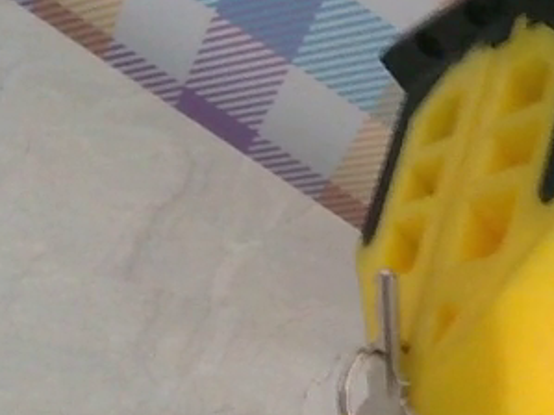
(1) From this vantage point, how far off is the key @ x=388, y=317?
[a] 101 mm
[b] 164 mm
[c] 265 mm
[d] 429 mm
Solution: [a] 101 mm
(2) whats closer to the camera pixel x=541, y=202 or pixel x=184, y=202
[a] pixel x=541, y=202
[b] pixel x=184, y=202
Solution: [a] pixel x=541, y=202
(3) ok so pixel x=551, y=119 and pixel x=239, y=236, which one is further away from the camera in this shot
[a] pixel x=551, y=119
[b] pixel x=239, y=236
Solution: [b] pixel x=239, y=236
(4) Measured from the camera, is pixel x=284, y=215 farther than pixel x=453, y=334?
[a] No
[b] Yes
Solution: [b] Yes
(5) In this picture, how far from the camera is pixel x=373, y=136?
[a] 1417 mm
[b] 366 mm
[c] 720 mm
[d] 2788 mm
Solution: [c] 720 mm
